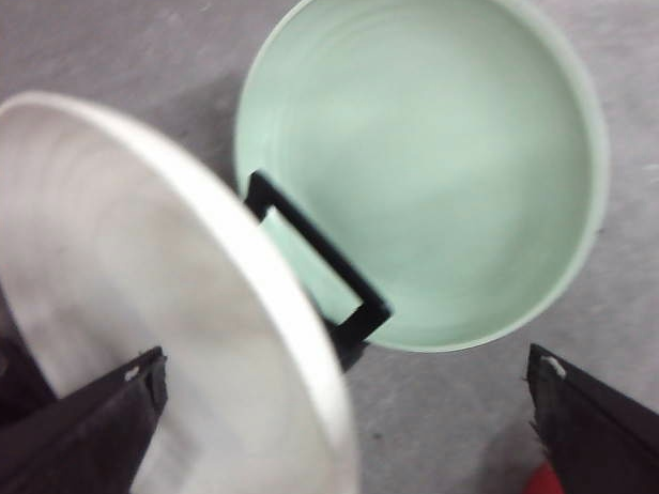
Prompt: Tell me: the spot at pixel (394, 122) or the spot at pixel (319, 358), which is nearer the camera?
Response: The spot at pixel (319, 358).

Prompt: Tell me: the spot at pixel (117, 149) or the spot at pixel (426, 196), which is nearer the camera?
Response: The spot at pixel (117, 149).

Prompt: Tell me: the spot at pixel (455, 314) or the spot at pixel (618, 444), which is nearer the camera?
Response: The spot at pixel (618, 444).

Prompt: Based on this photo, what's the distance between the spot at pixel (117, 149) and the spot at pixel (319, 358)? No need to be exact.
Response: Roughly 10 centimetres.

